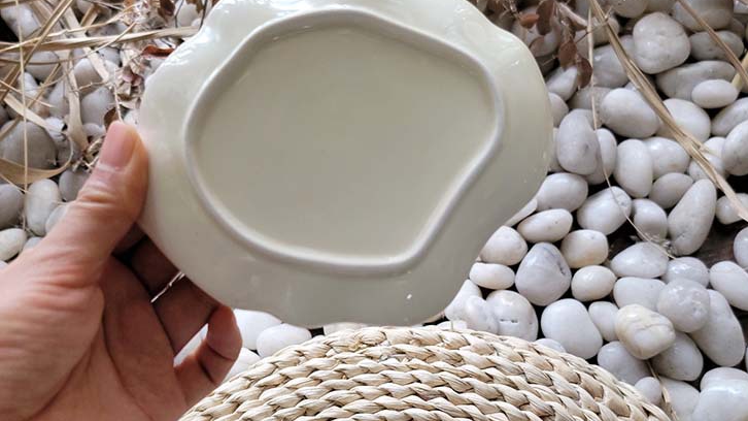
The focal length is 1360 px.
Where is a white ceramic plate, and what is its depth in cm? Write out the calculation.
Position in the image: (341, 144)
Edge pixels: (146, 200), (545, 92)
Size in pixels = √((545 − 146)² + (200 − 92)²) = 413 px
True size ≈ 17.0 cm
Depth = focal length × true size / size in pixels = 1360 × 17.0 / 413 = 56.0 cm
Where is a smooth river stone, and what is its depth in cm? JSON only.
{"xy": [734, 409], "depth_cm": 74.5}
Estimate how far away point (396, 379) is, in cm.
71.7
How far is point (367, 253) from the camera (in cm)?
56.3
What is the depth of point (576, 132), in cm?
82.7
